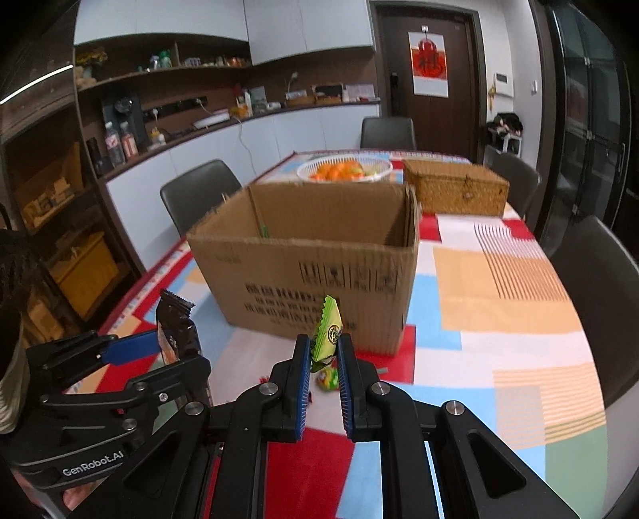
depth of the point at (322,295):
22.5 centimeters.
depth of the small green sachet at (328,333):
11.5 centimeters.
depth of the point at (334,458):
18.7 centimeters.
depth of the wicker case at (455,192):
47.2 centimeters.
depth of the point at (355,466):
17.8 centimeters.
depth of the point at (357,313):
22.8 centimeters.
